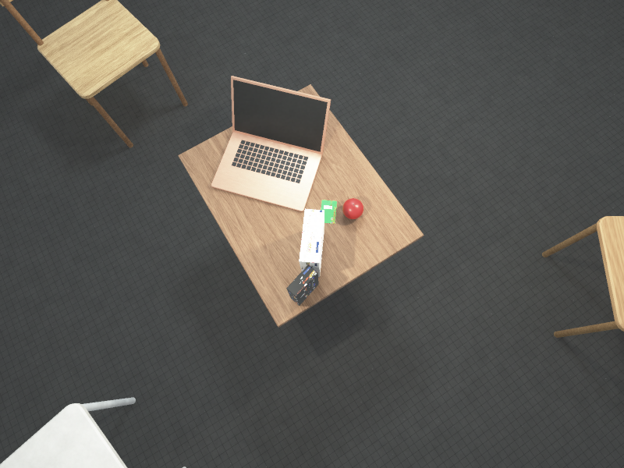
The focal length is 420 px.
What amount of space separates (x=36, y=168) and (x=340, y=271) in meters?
1.87

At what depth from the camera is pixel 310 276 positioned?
1.23 meters

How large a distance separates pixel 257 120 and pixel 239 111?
0.07 m

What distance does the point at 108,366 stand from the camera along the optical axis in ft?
6.31

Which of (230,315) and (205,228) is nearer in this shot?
(230,315)

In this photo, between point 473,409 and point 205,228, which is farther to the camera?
point 205,228

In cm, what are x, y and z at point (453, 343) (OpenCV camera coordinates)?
(65.0, 50.3, 191.4)

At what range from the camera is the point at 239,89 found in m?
1.45

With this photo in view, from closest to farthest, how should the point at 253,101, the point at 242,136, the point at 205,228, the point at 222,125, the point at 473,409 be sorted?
1. the point at 253,101
2. the point at 242,136
3. the point at 473,409
4. the point at 205,228
5. the point at 222,125

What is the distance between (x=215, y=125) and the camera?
7.591 feet

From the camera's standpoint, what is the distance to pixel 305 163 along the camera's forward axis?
5.010ft

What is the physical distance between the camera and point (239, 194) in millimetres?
1499

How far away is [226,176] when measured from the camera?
59.84 inches

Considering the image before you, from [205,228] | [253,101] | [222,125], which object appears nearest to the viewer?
[253,101]

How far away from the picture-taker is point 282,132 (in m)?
1.52

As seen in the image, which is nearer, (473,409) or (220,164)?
(220,164)

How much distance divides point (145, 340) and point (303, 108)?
1.30 metres

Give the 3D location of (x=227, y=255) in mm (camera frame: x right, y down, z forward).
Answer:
(-422, 107, 2076)

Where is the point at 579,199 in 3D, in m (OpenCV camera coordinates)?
(1.362, -0.176, 2.119)

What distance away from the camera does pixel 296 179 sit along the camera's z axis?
1.51 m

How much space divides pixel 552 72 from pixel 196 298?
2311mm

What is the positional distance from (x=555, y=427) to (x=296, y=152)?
1.60m

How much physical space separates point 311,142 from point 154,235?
3.484 feet
